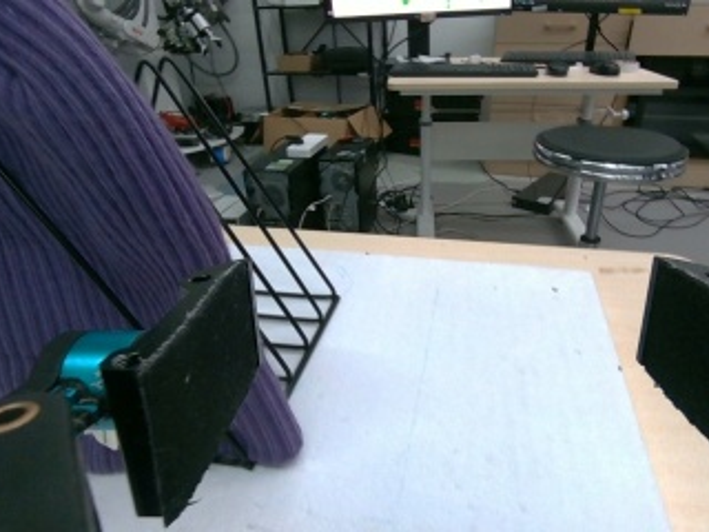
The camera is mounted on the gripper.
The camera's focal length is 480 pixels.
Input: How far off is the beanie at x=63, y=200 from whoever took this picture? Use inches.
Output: about 7.5 inches
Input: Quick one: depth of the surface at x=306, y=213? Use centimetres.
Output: about 174.7 centimetres
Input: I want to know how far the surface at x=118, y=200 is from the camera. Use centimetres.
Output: about 18.4 centimetres
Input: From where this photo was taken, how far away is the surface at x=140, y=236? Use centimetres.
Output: about 19.4 centimetres
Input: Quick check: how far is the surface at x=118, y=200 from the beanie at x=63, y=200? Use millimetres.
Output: about 25 millimetres
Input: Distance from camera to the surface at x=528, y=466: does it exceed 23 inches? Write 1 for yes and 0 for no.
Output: 0
